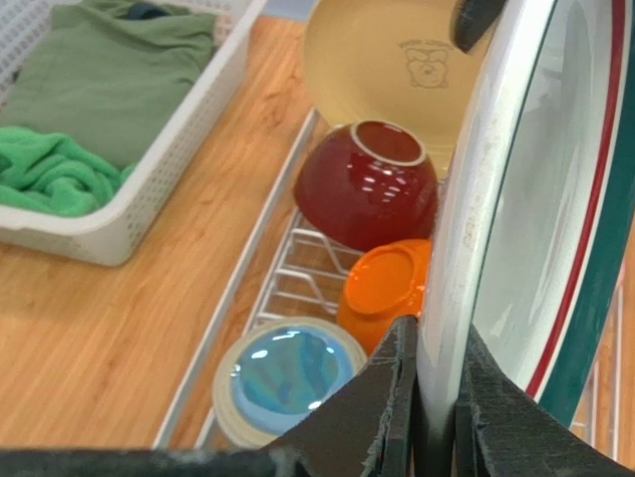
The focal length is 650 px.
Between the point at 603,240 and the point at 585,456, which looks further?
the point at 603,240

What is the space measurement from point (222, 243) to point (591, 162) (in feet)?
1.474

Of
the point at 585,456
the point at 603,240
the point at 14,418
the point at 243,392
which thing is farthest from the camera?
the point at 14,418

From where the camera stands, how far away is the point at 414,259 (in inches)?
16.59

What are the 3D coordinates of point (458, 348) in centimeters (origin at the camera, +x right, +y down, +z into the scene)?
(2.2, 1.7, 10.0)

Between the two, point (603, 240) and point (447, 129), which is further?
point (447, 129)

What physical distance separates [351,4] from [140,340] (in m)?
0.314

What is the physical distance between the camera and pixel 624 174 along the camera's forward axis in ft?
0.707

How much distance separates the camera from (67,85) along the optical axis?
0.693 m

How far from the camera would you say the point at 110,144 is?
2.111 feet

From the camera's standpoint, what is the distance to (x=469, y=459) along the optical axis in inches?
2.78

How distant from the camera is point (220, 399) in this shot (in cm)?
34.8

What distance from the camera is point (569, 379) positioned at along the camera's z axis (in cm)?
21.8

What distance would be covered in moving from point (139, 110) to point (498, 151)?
1.991 ft

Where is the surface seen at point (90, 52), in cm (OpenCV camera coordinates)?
(-22.5, -18.9, 71.9)

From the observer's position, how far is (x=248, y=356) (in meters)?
0.362

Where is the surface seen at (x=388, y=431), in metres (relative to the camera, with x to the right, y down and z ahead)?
(0.009, 0.025, 0.083)

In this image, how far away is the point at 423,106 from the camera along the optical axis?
54.5 centimetres

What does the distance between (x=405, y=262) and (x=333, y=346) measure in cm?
9.4

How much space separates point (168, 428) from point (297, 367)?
0.626 ft

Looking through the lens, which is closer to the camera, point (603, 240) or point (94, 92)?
point (603, 240)

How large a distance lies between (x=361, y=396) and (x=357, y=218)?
0.382 meters

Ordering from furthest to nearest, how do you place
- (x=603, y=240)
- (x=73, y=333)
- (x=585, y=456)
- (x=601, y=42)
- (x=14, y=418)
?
(x=73, y=333) > (x=14, y=418) > (x=603, y=240) > (x=601, y=42) > (x=585, y=456)
